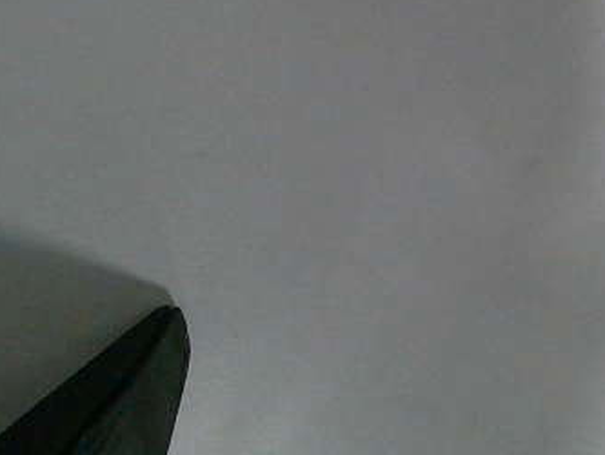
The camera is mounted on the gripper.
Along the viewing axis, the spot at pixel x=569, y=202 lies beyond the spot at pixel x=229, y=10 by 6.2 cm.
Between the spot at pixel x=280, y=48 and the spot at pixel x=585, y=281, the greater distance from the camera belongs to the spot at pixel x=585, y=281.
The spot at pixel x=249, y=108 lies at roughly 9.8 cm from the camera.
